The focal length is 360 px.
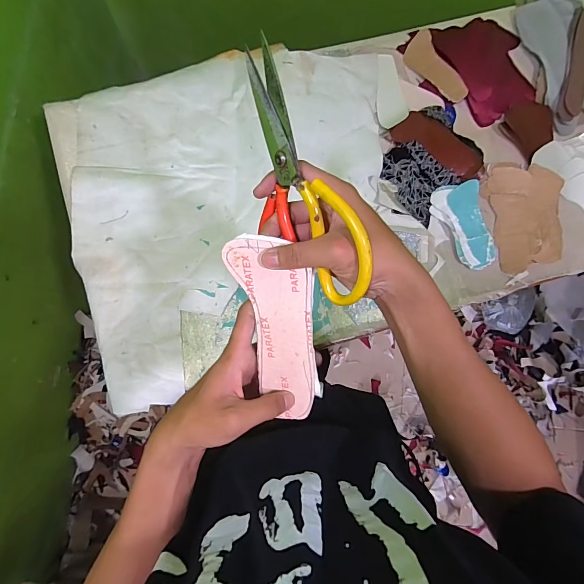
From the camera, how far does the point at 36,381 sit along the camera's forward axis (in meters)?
1.02

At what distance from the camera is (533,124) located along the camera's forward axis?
742mm

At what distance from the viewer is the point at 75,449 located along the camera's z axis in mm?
1280

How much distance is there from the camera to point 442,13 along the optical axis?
102.3 cm

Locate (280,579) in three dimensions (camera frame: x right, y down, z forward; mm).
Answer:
(-7, 172, 212)

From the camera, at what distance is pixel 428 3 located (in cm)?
102.0

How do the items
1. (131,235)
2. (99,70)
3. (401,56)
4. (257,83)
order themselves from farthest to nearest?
(99,70) → (401,56) → (131,235) → (257,83)

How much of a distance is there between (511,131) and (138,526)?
2.986 ft

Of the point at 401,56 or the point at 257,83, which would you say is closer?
the point at 257,83

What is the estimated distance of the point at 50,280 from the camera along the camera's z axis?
1029 millimetres

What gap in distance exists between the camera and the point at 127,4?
1.13 metres

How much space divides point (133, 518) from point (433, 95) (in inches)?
34.09

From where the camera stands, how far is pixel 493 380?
1.025ft

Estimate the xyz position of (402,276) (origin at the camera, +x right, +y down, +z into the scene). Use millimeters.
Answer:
(89, -12, 284)

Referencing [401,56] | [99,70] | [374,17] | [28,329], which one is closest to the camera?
[401,56]

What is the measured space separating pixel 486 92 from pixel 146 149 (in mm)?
703

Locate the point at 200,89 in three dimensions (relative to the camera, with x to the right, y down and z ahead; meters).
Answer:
(-0.185, -0.409, 0.723)

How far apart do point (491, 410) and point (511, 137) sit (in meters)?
0.68

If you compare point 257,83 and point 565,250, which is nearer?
point 257,83

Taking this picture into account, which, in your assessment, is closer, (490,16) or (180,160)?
(180,160)

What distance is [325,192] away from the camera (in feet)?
0.88

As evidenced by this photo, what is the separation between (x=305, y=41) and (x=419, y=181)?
767 millimetres

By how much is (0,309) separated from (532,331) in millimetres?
1823
